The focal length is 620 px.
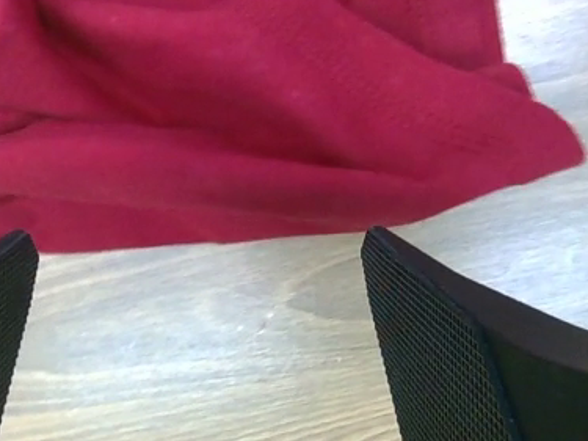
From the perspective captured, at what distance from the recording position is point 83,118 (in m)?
0.246

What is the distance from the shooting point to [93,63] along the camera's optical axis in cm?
24.5

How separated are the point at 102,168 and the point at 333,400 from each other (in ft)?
0.434

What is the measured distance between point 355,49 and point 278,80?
3.1 centimetres

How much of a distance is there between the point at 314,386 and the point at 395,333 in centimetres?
13.9

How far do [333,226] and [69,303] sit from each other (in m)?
0.121

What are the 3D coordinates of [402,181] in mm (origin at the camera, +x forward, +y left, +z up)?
(237, -40, 15)

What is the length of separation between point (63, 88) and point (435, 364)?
193 mm

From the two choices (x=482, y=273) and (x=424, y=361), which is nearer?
(x=424, y=361)

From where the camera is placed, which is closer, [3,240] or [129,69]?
[3,240]

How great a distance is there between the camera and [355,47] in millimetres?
232

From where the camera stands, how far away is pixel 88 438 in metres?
0.278

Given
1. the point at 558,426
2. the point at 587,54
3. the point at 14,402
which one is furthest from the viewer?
the point at 14,402

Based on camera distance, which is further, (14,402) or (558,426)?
(14,402)

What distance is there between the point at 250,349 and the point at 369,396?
5.1cm

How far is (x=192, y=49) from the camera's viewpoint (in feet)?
0.792

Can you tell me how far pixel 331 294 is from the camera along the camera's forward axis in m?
0.256

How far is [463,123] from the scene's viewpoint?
0.752ft

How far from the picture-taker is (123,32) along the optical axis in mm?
239

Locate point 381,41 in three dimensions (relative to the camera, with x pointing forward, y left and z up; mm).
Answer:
(231, -32, 67)

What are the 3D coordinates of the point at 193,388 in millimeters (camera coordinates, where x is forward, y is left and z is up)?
(269, 43, -71)

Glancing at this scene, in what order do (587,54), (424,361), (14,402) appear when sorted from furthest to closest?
(14,402) > (587,54) > (424,361)

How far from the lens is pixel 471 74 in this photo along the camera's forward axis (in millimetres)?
228
